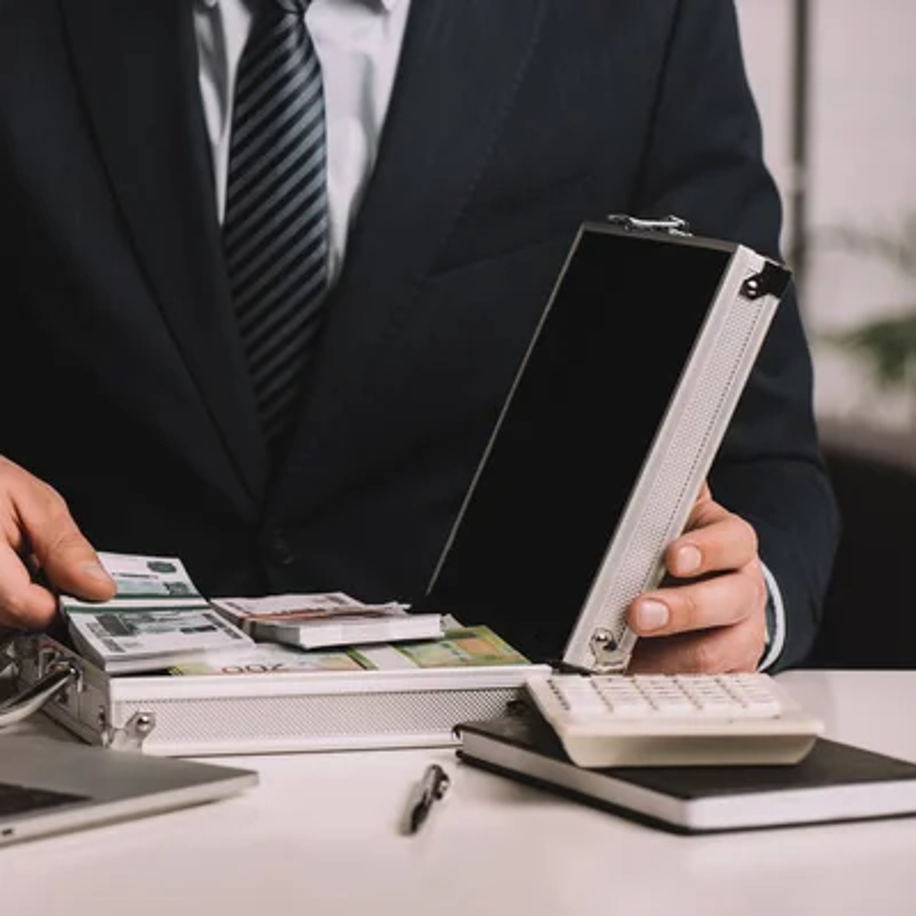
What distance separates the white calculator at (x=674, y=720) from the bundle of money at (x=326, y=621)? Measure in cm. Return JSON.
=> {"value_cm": 26.7}
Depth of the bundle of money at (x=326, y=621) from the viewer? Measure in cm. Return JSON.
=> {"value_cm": 182.0}
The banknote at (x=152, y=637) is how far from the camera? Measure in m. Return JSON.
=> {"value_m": 1.777}
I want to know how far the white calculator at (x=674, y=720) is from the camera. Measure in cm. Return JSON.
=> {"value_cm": 162.1}
